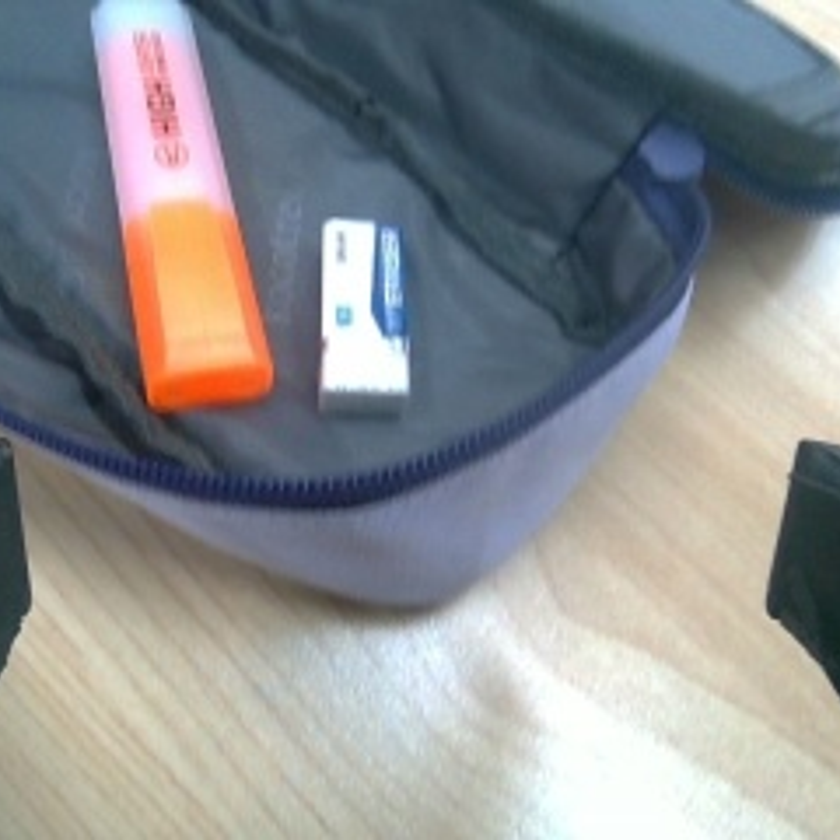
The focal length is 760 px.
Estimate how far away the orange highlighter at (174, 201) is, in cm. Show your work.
Physical size ~ 2.3 cm
Opposite edges: (120, 210), (227, 194)
Size in the image = sqrt((227 - 120)**2 + (210 - 194)**2) = 108 px
Depth = focal length * physical size / size in the image = 760 * 2.3 / 108 = 16.2 cm
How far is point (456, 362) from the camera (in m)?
0.163
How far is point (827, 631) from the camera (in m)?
0.076
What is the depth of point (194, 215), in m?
0.157
